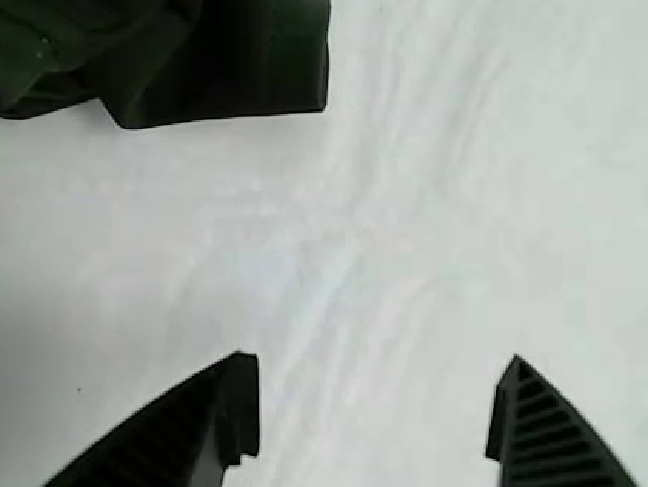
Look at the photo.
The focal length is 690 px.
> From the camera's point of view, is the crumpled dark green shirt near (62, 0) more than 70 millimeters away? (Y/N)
Y.
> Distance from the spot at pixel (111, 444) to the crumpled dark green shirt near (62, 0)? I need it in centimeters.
7.8
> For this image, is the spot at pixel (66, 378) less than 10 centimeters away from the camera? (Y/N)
N.
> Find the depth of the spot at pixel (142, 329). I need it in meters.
0.188
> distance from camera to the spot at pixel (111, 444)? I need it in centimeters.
10.2
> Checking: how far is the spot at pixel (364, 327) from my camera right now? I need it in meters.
0.190
